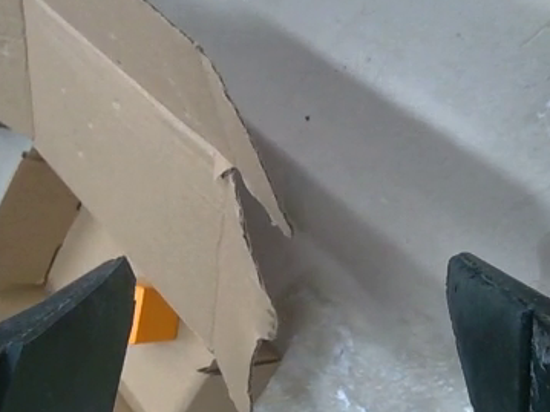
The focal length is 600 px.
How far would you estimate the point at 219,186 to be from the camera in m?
0.197

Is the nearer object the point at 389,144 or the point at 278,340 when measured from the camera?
the point at 389,144

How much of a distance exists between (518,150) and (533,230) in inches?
1.23

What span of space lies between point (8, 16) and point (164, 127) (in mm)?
136

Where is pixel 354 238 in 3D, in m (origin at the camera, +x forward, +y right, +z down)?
(0.268, 0.036, 0.014)

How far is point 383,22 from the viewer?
270mm

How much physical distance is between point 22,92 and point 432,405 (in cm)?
25.4

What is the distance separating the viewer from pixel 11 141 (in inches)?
17.64

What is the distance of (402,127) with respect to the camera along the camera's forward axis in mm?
260

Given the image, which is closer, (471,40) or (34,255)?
(471,40)

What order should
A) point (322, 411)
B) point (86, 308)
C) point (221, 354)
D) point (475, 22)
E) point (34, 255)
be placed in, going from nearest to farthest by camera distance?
point (86, 308) < point (221, 354) < point (475, 22) < point (322, 411) < point (34, 255)

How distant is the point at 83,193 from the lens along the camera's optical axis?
0.986 ft

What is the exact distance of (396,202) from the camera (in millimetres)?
257

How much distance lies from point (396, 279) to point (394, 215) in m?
0.027

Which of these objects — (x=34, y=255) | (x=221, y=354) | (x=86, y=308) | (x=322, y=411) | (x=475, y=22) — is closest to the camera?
(x=86, y=308)

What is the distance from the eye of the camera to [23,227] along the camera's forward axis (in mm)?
367

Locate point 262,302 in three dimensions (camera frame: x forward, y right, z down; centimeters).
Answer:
(17.9, -0.4, 2.9)

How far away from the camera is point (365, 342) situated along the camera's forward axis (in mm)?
259

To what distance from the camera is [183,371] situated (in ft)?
1.056

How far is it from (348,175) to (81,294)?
0.573 ft

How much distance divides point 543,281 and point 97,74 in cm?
19.3

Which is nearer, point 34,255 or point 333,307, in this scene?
point 333,307

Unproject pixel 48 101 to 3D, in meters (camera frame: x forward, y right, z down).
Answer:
(0.302, -0.113, -0.052)
